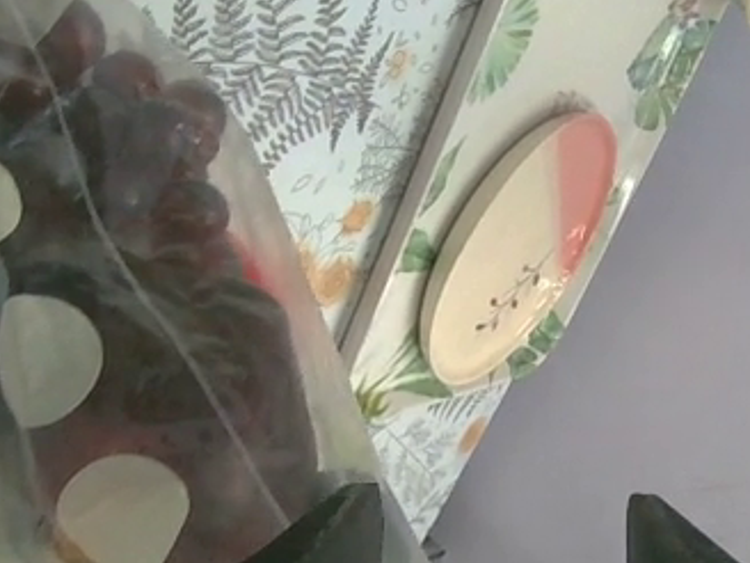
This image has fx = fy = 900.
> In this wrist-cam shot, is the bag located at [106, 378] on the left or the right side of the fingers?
left
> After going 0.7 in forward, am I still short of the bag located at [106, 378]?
yep
